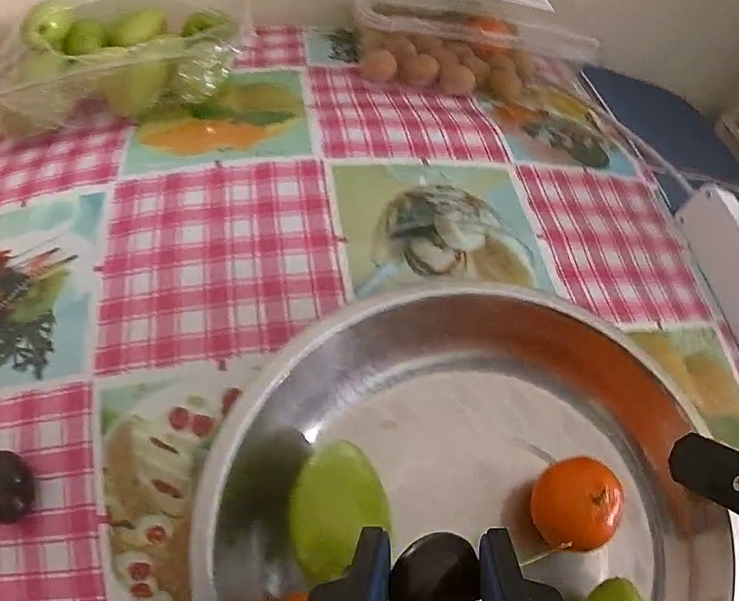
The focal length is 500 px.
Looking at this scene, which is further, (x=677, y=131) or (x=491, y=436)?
(x=677, y=131)

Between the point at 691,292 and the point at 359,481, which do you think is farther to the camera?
the point at 691,292

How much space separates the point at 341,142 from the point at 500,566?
10.35 inches

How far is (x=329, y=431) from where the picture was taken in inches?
7.80

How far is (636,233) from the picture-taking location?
0.31m

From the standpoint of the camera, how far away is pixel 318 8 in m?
0.39

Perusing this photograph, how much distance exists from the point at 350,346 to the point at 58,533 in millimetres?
146

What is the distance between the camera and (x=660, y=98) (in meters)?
0.47

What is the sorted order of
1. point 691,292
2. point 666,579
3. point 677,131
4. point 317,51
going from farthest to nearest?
1. point 677,131
2. point 317,51
3. point 691,292
4. point 666,579

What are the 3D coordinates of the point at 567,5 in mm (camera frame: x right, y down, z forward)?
(142, -242, 324)

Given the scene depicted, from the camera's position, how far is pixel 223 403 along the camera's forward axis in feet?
0.66

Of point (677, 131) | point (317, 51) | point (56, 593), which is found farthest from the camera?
point (677, 131)

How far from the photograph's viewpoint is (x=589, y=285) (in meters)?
0.27

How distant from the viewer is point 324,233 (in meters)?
0.26

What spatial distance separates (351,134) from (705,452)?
26.0 cm

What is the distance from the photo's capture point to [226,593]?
13.8 cm

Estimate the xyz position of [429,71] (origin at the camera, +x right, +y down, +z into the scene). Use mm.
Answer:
(39, -174, 347)

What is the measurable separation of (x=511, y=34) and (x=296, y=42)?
175mm

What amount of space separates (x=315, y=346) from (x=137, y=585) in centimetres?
11.7

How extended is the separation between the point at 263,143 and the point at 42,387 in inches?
7.17

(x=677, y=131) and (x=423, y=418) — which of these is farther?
(x=677, y=131)

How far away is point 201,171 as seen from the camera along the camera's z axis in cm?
27.3

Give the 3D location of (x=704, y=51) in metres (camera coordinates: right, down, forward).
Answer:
(0.364, -0.317, 0.438)
